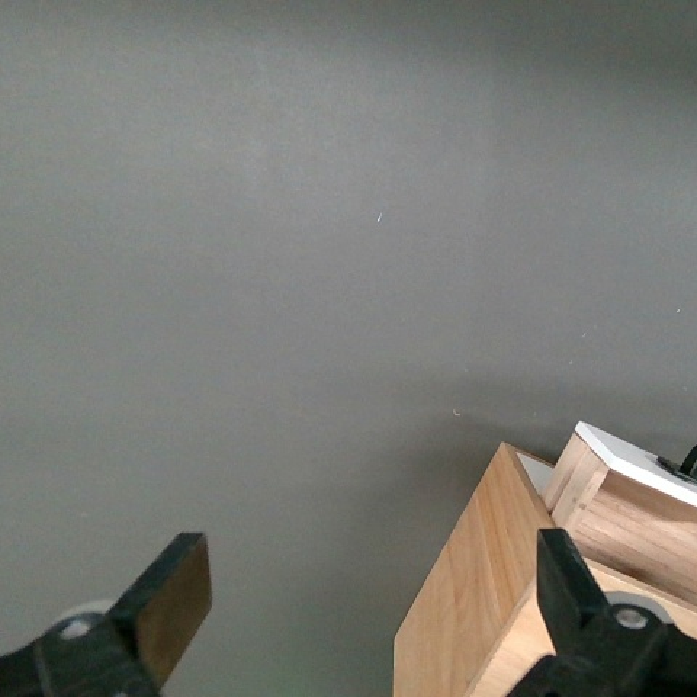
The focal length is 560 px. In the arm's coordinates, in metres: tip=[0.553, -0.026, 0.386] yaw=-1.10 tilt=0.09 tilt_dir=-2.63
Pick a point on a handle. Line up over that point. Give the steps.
Handle: pixel (689, 471)
Going straight down, the gripper lands at: (399, 348)
Error right in the image ≈ 0.216 m
Error up in the image ≈ -0.072 m
Image right, in the arm's axes = (cos(yaw), sin(yaw)) = (cos(-1.10), sin(-1.10)) = (0.454, -0.891)
Image up, in the arm's axes = (-sin(yaw), cos(yaw)) = (0.891, 0.454)
Move = error right × image right + error up × image up = 0.216 × (0.454, -0.891) + (-0.072) × (0.891, 0.454) = (0.034, -0.225) m
New position = tip + move = (0.553, -0.026) + (0.034, -0.225) = (0.587, -0.251) m
Distance to move = √(0.034² + (-0.225)²) = 0.228 m
Already lined up (within 0.02 m)? 0.228 ≥ 0.02, so no
